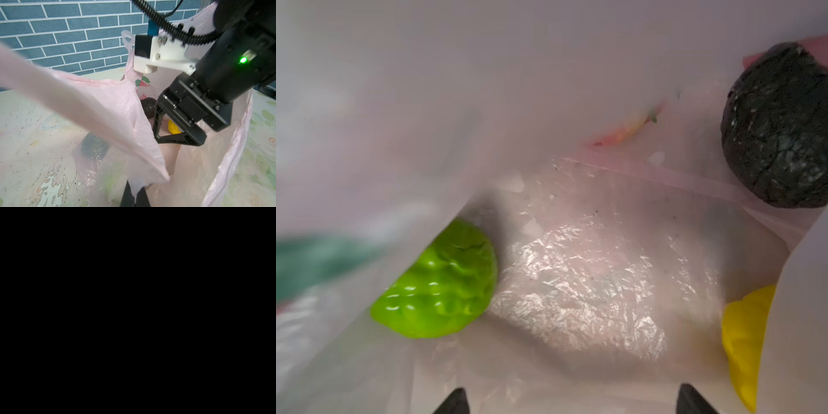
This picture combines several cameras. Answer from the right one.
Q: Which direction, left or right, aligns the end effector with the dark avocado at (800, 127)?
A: right
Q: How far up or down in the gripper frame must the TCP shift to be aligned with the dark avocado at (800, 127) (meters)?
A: 0.069 m up
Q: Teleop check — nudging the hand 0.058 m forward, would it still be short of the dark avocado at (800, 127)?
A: yep
